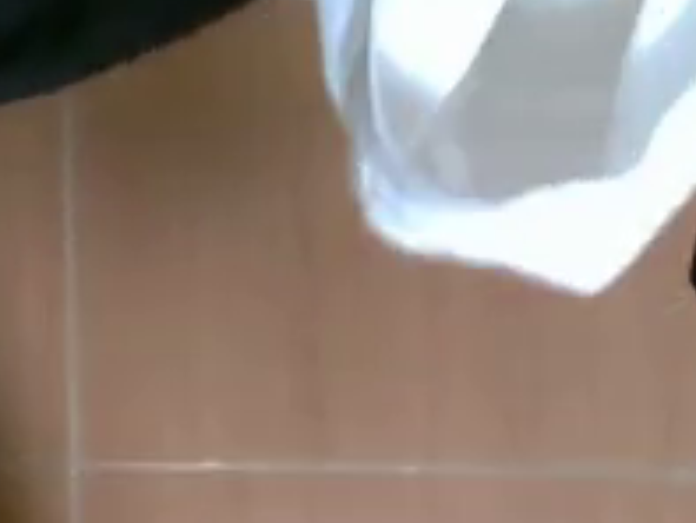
Q1. From where this photo was taken, how far away is the surface at x=680, y=47, in mm? Return JSON.
A1. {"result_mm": 377}

Q2. Estimate the real-world distance between the surface at x=238, y=326 and the surface at x=259, y=365. Answer in mm. Return JSON.
A2. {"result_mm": 28}

Q3. the camera and the surface at x=238, y=326 less than 1000 mm apart? Return JSON.
A3. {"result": true}

Q4. How far away does the surface at x=259, y=365 sit from the point where this was shot, in mm? Return JSON.
A4. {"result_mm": 735}

Q5. What's the camera depth reading for the surface at x=637, y=369, in mm? Return JSON.
A5. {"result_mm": 741}

Q6. Taking depth into account, what's the distance between the surface at x=637, y=369 and the surface at x=128, y=210, in mm? Return JSON.
A6. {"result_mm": 334}

